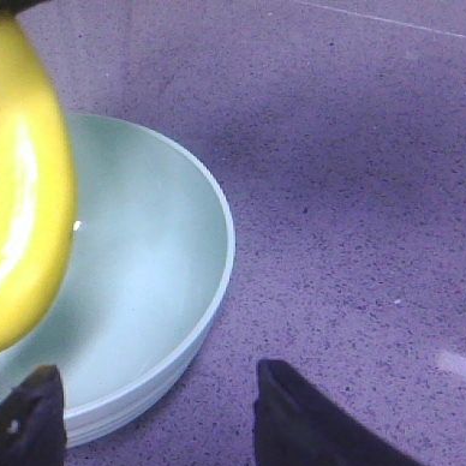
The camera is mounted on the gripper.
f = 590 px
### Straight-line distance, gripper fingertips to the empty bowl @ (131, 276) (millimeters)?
246

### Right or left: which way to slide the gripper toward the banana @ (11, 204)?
left

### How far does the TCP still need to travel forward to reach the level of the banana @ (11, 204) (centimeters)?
8.7

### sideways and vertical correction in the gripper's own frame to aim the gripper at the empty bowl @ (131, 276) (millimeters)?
left by 11, down by 62

